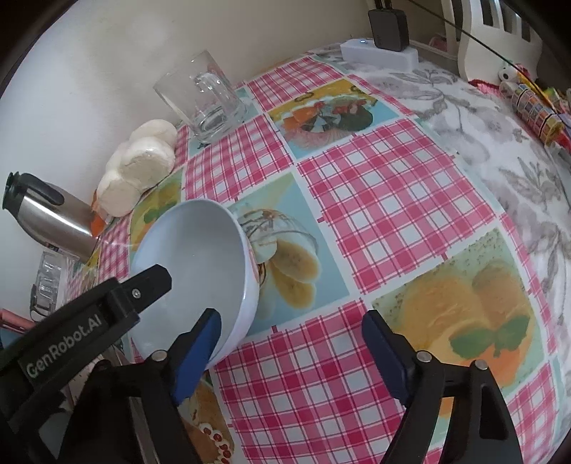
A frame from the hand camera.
Query: Which is closer to where the photo was taken from, pixel (273,95) or pixel (223,289)? Answer in a sentence.
Result: Out of pixel (273,95) and pixel (223,289), closest to the camera is pixel (223,289).
Query: Estimate depth: the blue bowl at (200,250). Answer in a sentence.
Result: Along the camera's viewing axis, the blue bowl at (200,250) is 14.7 centimetres out.
Query: I'm trying to figure out if pixel (393,106) or pixel (402,332) is closer to the camera. Which? Answer in a sentence.
Result: In this photo, of pixel (393,106) and pixel (402,332), the one closer to the camera is pixel (402,332).
Query: Pixel (283,245) — depth? Answer in a sentence.
Result: The camera is separated from pixel (283,245) by 16.1 centimetres.
